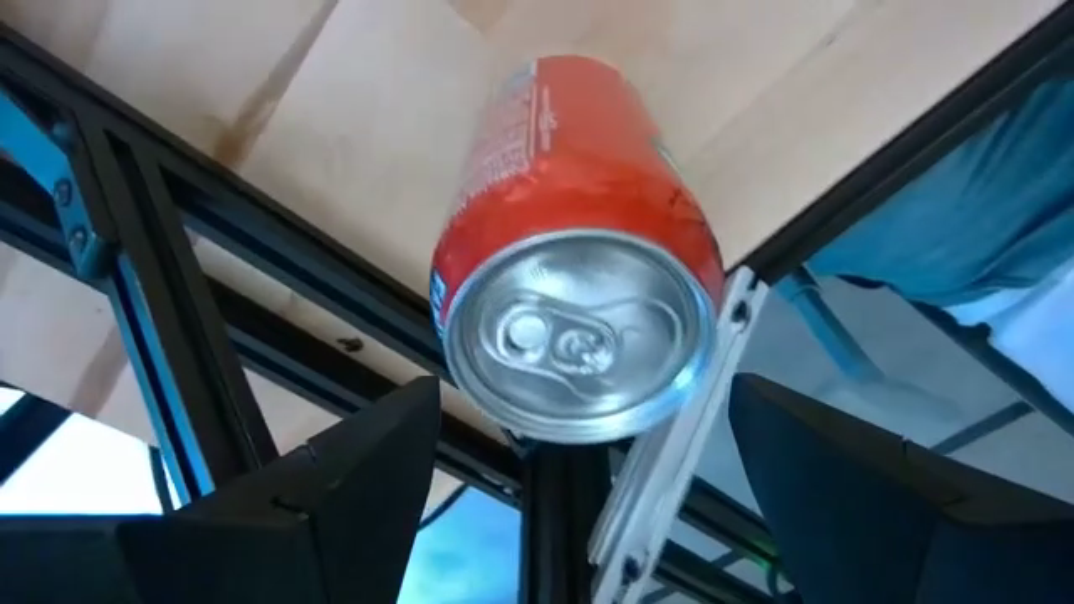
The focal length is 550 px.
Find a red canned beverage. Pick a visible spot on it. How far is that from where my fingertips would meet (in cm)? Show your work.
Where the fingertips would meet: at (591, 402), depth ≈ 11.0 cm
Red canned beverage: at (571, 287), depth ≈ 10.5 cm
Ahead = object depth − fingertip depth = 10.5 − 11.0 = -0.5 cm
Right of the fingertips ≈ -0.4 cm
Down from the fingertips ≈ -2.3 cm
Distance = √(ahead² + right² + down²) = √((-0.5)² + (-0.4)² + (-2.3)²) = 2.4 cm
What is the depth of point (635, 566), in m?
0.217
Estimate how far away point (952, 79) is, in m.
0.196
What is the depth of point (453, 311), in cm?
10.8
